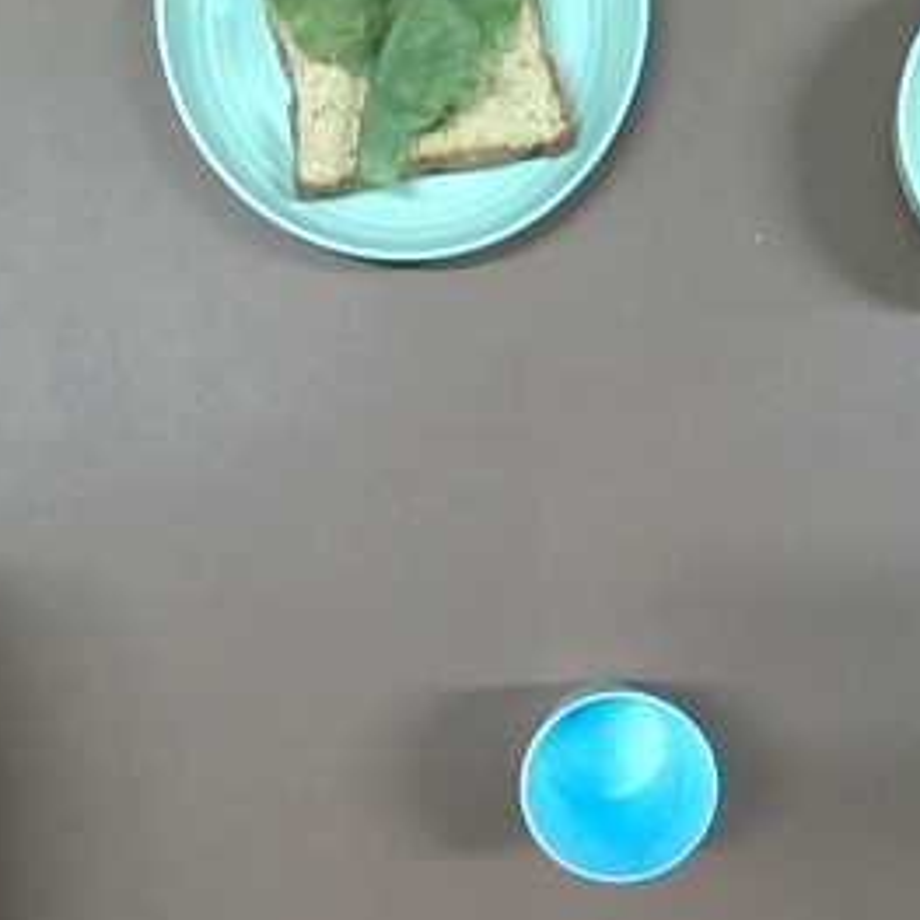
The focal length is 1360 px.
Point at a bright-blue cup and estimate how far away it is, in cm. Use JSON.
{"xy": [624, 774], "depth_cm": 60.3}
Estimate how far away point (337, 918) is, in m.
0.627
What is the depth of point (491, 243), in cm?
58.1
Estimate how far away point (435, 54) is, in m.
0.531
